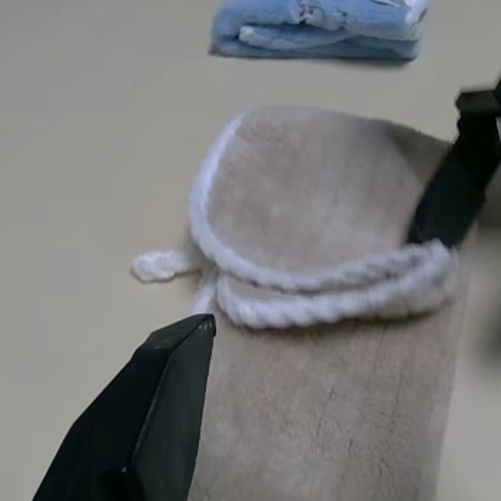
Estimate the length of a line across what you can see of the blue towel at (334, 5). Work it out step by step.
Physical size ≈ 15.8 cm
Opposite edges: (225, 3), (426, 7)
Size in pixels = √((426 − 225)² + (7 − 3)²) = 201 px
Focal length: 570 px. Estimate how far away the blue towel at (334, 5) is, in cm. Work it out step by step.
Depth = focal length × physical size / size in pixels = 570 × 15.8 / 201 = 44.8 cm
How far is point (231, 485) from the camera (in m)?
0.203
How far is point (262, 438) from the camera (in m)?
0.215
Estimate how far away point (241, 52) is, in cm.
46.2
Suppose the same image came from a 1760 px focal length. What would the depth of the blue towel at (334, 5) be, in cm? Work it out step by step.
Depth = focal length × physical size / size in pixels = 1760 × 15.8 / 201 = 138.3 cm
